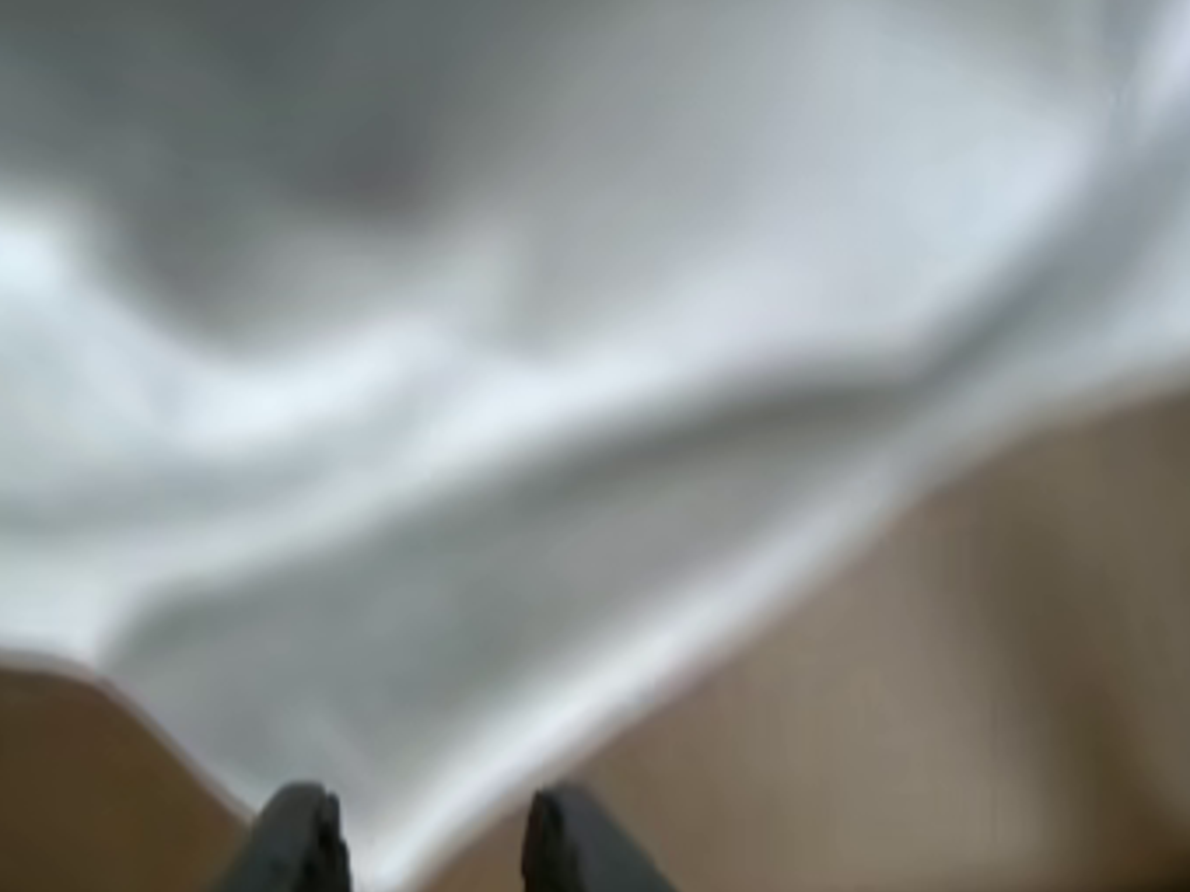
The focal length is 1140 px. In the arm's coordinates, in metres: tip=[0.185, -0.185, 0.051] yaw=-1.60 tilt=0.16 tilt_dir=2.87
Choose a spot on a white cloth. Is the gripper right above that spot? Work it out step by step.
White cloth: pixel (257, 260)
Going straight down, the gripper lands at: (452, 423)
Gap right in the picture ~ -0.024 m
Gap up in the picture ~ 0.023 m
Picture right, in the arm's axes = (cos(yaw), sin(yaw)) = (cos(-1.60), sin(-1.60)) = (-0.029, -1.000)
Picture up, in the arm's axes = (-sin(yaw), cos(yaw)) = (1.000, -0.029)
Move = gap right * picture right + gap up * picture up = -0.024 * (-0.029, -1.000) + 0.023 * (1.000, -0.029) = (0.024, 0.023) m
New position = tip + move = (0.185, -0.185) + (0.024, 0.023) = (0.209, -0.162) m
Distance to move = sqrt(0.024**2 + 0.023**2) = 0.033 m
Lined up (within 0.02 m)? 0.033 >= 0.02, so no
